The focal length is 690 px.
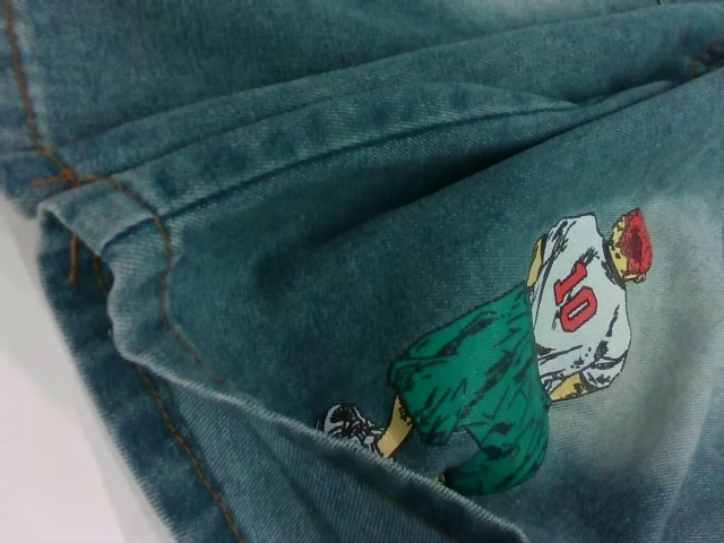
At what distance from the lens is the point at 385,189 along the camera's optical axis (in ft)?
0.613

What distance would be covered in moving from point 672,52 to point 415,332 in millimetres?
162

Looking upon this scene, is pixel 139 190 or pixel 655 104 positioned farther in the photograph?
pixel 655 104

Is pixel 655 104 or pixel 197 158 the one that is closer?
pixel 197 158

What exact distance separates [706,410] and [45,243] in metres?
0.223

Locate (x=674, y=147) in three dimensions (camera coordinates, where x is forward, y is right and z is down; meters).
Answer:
(0.234, 0.108, -0.043)

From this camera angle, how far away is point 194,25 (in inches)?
7.51

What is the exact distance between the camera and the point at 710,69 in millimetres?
274

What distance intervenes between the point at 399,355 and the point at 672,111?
0.126 metres

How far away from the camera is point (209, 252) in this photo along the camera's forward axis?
0.163 metres

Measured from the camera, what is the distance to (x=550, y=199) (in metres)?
0.205

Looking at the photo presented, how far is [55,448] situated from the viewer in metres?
0.159

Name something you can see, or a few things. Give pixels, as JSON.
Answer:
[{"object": "embroidered player", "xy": [532, 341]}]

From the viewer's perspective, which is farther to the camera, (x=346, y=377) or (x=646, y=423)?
(x=646, y=423)

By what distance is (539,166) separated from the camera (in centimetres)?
19.8

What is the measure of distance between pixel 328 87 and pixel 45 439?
11.1 centimetres

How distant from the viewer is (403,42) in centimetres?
22.4

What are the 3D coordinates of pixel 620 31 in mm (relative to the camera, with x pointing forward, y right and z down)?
(244, 93, -86)
